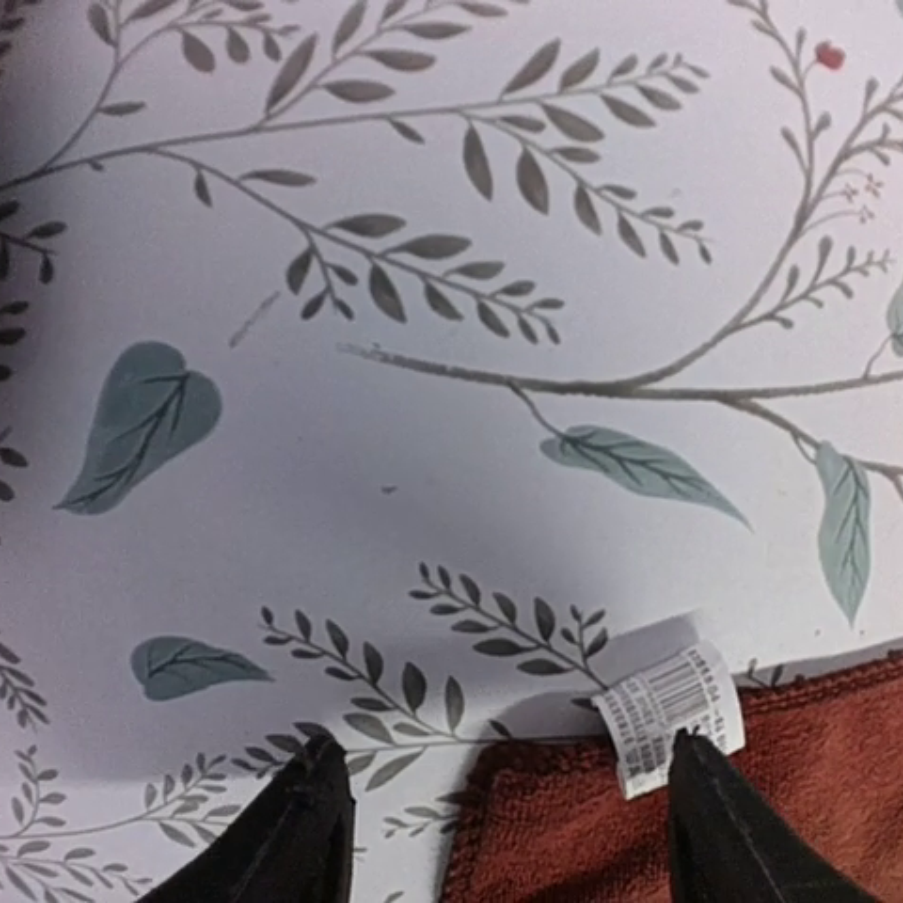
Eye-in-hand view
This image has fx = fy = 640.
(1) If a grasp were aimed at the exact centre of this view, on which side of the white tag located at (687, 691) would the gripper close, right or left?
Solution: Left.
(2) With sorted(objs, key=lambda o: -o.x), would the white tag located at (687, 691) appear after or before a detection at the image's centre column?
Solution: Before.
